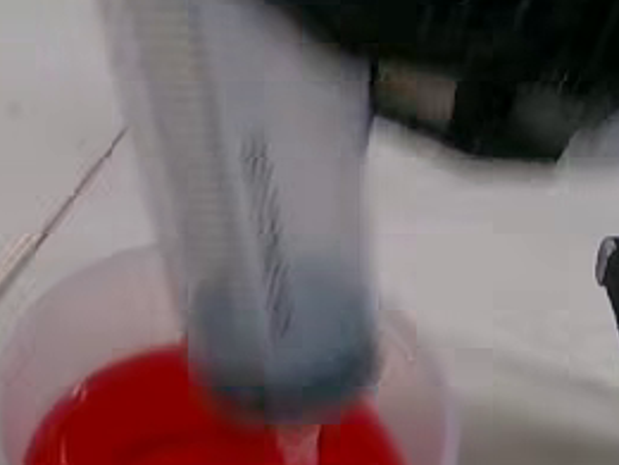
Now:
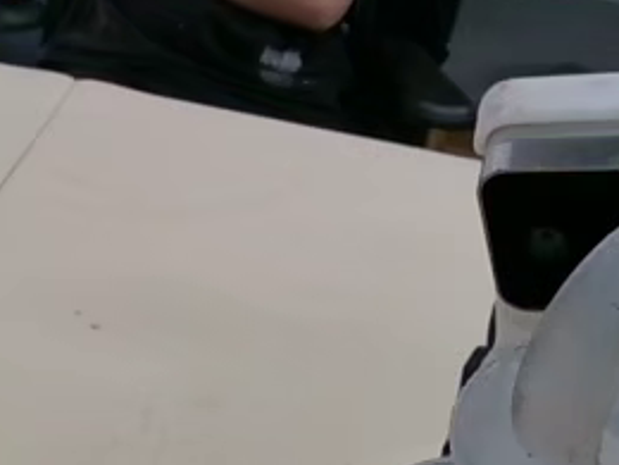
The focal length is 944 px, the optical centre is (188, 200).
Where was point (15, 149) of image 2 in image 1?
out of view
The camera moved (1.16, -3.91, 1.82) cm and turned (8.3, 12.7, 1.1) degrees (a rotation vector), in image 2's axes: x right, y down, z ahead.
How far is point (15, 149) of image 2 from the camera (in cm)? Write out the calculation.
Same point in image 1: out of view, so can't triangulate
Depth ≈ 58.8 cm
